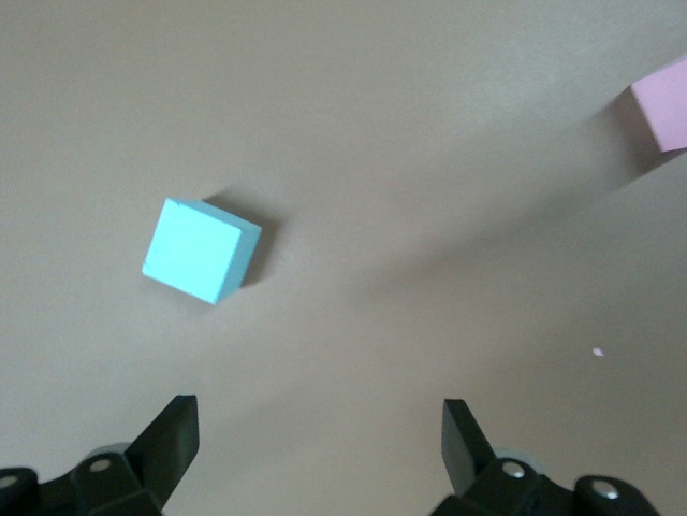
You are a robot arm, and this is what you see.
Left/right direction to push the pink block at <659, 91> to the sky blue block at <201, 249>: left.
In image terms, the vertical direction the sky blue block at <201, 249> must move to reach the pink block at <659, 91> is up.
